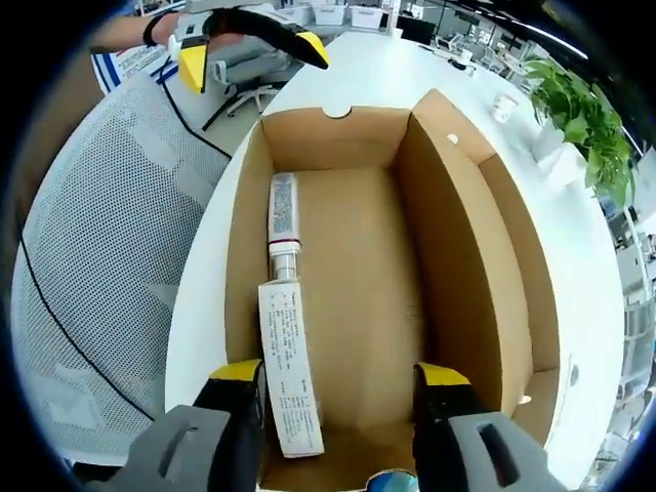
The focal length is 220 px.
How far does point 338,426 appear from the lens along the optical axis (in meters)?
0.15

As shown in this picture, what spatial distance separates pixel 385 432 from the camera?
0.15 metres

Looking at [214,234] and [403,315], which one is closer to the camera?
[403,315]

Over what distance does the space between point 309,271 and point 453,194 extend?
0.459ft

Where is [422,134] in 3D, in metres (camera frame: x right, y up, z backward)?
(0.078, 0.120, -0.164)

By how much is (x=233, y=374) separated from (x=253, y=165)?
0.16m

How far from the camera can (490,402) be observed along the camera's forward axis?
9.7cm

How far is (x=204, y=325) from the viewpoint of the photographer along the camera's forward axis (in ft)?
0.58

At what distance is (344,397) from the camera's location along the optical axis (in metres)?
0.16

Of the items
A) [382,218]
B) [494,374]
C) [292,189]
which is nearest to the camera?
[494,374]

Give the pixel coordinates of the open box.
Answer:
[466,267]

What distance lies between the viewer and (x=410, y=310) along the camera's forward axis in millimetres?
190

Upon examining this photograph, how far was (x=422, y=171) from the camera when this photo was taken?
0.585 feet

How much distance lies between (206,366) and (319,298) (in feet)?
0.43

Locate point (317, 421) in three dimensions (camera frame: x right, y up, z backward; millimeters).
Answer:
(-13, -95, -106)

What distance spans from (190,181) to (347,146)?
7.83 inches

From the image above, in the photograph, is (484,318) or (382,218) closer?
(484,318)

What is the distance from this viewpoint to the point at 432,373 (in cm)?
8.9
